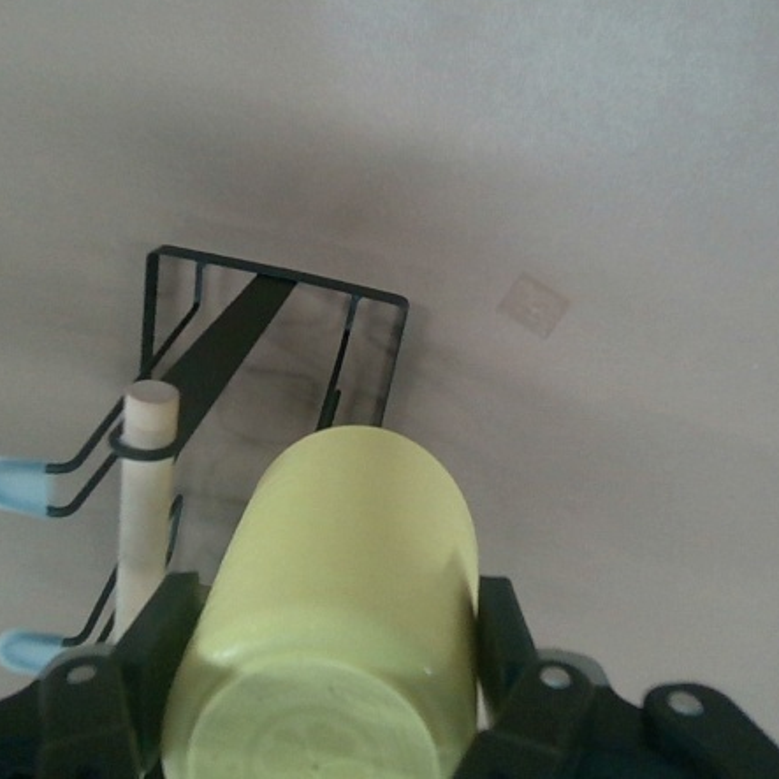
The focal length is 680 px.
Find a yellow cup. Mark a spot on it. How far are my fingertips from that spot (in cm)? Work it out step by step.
Where the fingertips would meet: pixel (342, 607), depth ≈ 16.4 cm
Yellow cup: pixel (326, 669), depth ≈ 10.4 cm
Forward = object depth - fingertip depth = 10.4 - 16.4 = -6.0 cm
Right of the fingertips ≈ 0.1 cm
Down from the fingertips ≈ -1.2 cm
Distance = √(forward² + right² + down²) = √((-6.0)² + 0.1² + (-1.2)²) = 6.1 cm
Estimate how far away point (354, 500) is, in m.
0.137
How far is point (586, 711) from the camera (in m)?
0.105
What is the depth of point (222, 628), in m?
0.112
